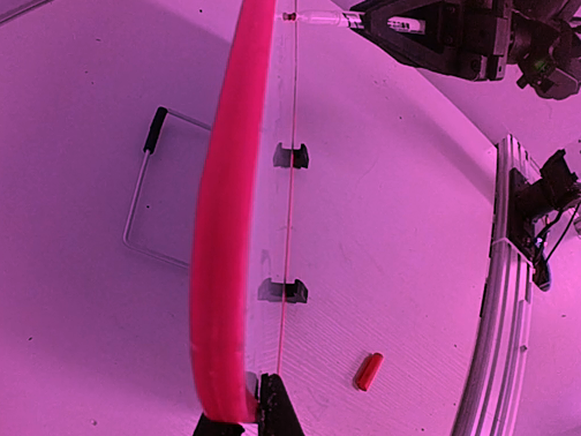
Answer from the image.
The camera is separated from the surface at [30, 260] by 10.5 inches.
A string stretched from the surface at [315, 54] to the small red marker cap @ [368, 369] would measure 17.8 inches.
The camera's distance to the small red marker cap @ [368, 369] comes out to 14.4 inches.
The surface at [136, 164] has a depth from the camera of 13.8 inches.
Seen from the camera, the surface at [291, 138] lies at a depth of 18.1 inches.
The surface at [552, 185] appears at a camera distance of 22.3 inches.
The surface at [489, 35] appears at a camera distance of 8.8 inches.
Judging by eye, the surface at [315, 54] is 22.5 inches from the camera.
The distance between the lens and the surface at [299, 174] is 17.4 inches.
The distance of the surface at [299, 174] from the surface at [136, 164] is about 7.1 inches.
